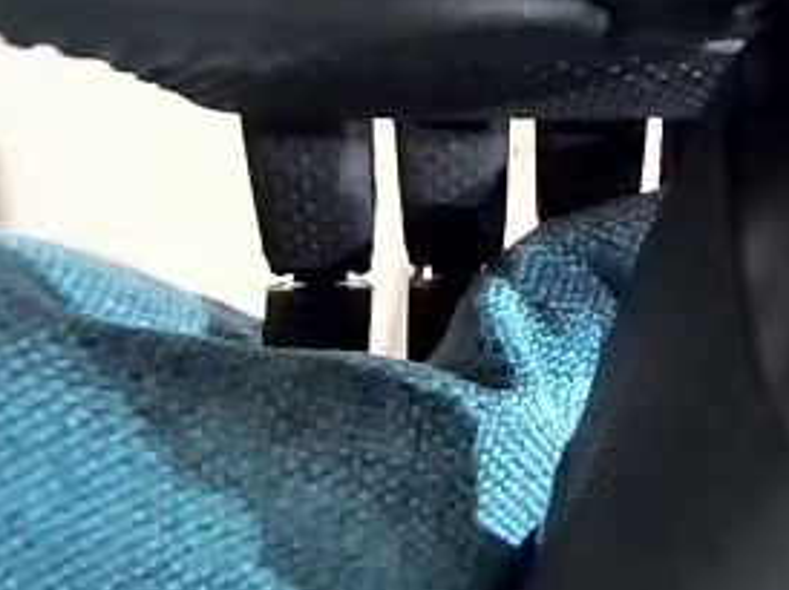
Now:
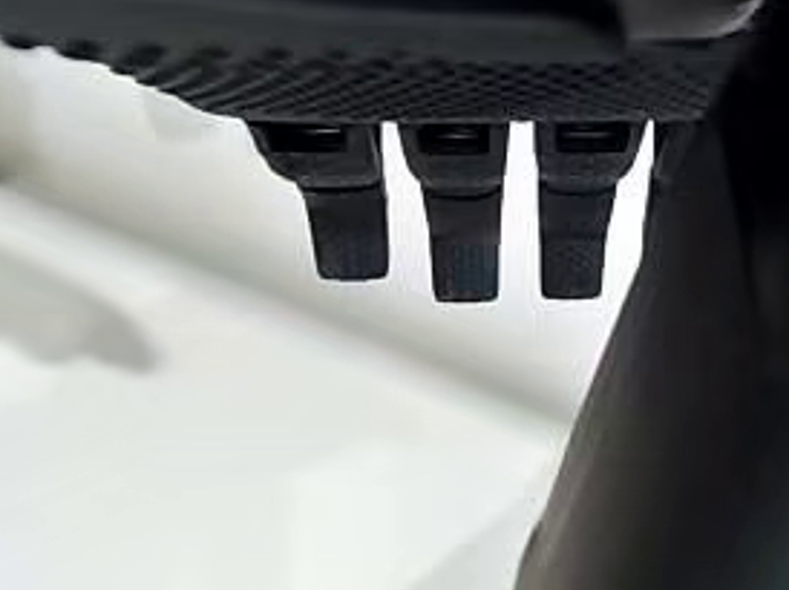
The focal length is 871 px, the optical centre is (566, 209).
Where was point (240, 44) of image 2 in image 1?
on the gripper
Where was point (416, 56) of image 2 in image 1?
on the gripper
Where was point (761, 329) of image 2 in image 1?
on the gripper
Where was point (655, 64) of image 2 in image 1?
on the gripper
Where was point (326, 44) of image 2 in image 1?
on the gripper
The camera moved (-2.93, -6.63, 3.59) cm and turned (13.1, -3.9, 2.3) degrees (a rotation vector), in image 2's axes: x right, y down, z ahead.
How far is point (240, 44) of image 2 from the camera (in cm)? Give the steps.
Match in image 1: it moves with the camera, so can't triangulate
Depth by eye ≈ 6.9 cm
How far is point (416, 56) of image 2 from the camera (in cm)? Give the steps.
Match in image 1: it moves with the camera, so can't triangulate
Depth by eye ≈ 7.5 cm
